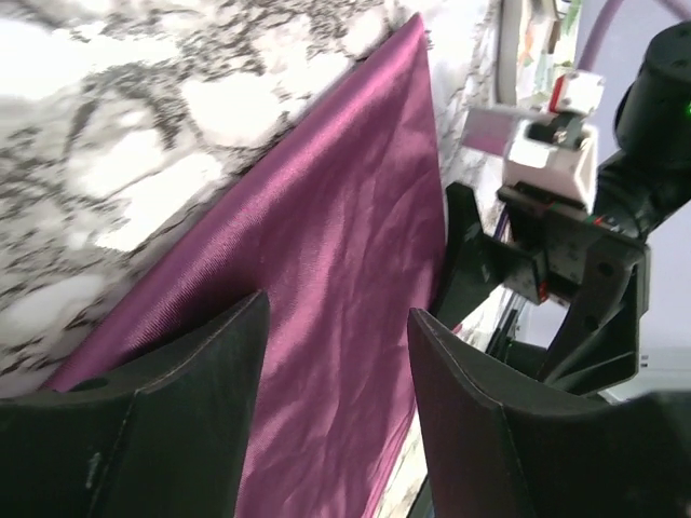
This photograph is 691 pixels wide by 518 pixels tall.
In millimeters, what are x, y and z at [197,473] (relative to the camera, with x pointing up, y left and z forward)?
(-46, 33, 91)

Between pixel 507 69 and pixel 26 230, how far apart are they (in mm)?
391

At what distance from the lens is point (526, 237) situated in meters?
0.296

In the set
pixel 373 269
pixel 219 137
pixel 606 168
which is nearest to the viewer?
pixel 219 137

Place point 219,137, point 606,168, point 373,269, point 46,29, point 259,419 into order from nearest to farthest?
point 46,29 < point 219,137 < point 259,419 < point 373,269 < point 606,168

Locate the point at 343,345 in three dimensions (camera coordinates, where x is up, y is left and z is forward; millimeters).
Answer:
(-41, 2, 212)

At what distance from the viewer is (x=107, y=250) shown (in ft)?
0.339

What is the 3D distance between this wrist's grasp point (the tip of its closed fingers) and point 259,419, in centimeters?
5.2

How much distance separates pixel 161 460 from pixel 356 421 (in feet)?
0.593

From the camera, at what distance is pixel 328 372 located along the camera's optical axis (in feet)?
0.670

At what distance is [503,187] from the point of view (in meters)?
0.290

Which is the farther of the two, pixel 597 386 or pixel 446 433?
pixel 597 386

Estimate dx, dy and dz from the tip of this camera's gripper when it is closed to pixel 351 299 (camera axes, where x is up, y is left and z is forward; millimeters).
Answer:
(1, -8, 61)

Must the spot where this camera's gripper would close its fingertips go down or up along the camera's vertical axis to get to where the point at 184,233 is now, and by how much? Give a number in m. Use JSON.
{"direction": "up", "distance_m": 0.028}

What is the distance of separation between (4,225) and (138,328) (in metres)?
0.038

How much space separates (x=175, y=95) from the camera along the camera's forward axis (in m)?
0.112

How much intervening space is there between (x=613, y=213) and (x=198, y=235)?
25.3 cm

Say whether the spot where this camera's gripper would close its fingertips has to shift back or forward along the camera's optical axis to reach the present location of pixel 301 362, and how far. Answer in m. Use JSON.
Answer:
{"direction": "forward", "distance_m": 0.033}

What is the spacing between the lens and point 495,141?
0.228 m

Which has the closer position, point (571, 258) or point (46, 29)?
point (46, 29)

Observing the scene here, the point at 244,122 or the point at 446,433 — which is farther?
the point at 244,122

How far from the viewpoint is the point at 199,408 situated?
3.64 inches

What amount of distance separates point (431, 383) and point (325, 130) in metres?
0.103

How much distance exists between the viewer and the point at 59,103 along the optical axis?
0.089m

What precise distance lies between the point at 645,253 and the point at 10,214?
0.788 ft

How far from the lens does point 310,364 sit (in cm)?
18.8

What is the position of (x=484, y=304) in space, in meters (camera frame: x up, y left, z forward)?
(-0.049, -0.163, 0.507)
